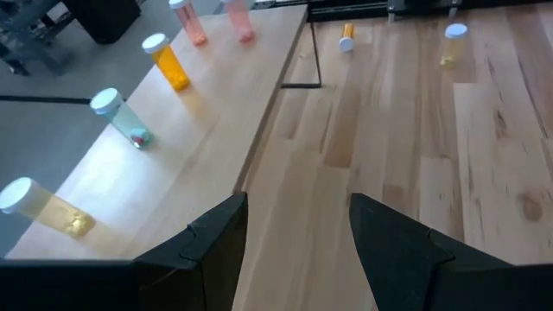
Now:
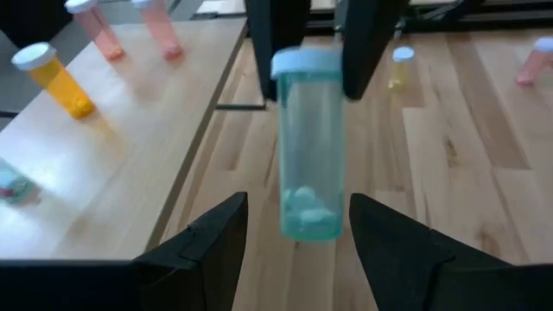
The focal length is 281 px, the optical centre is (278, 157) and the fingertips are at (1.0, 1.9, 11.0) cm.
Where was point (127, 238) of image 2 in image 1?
[219, 181]
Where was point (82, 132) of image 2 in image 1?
[183, 100]
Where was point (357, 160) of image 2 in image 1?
[405, 131]
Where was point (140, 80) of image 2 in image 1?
[221, 61]
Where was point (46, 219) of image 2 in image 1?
[165, 161]
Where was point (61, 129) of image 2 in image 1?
[169, 97]
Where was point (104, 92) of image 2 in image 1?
[195, 70]
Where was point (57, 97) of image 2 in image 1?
[165, 73]
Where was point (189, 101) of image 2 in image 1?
[263, 76]
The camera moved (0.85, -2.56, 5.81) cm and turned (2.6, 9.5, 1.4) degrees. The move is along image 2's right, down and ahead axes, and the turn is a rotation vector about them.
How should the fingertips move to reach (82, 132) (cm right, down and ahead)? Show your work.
In image 1: (183, 100)
Lens distortion: small
Without the rotation = (183, 100) rotated by (-2.6, -9.5, -1.4) degrees = (127, 113)
Shift in x = 127 - 82 = 45 px
Pixels from centre = 127 - 278 = -151 px
Depth = (focal length × move right - pixels from centre × move ahead) / shift = (281 × 0.85 - (-151) × 5.81) / 45 = (238.85 - (-877.31)) / 45 = 1116.16 / 45 = 24.8 cm
Right of the camera ≈ -17.5 cm
Down from the camera ≈ -2.3 cm
Offset = (right, down, depth) - fingertips = (-17.5, -2.3, 24.8) - (1.0, 1.9, 11.0) = (-18.5, -4.2, 13.8) cm
Would closing now pinch that exact spot? no
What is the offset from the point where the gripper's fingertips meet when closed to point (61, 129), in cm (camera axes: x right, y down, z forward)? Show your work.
In image 1: (169, 97)
Lens distortion: small
Without the rotation = (169, 97) rotated by (-2.6, -9.5, -1.4) degrees = (111, 109)
Shift in x = 111 - 61 = 50 px
Pixels from centre = 111 - 278 = -167 px
Depth = (focal length × move right - pixels from centre × move ahead) / shift = (281 × 0.85 - (-167) × 5.81) / 50 = (238.85 - (-970.27)) / 50 = 1209.12 / 50 = 24.2 cm
Right of the camera ≈ -18.9 cm
Down from the camera ≈ -2.5 cm
Offset = (right, down, depth) - fingertips = (-18.9, -2.5, 24.2) - (1.0, 1.9, 11.0) = (-19.9, -4.4, 13.2) cm
Would closing now pinch that exact spot? no
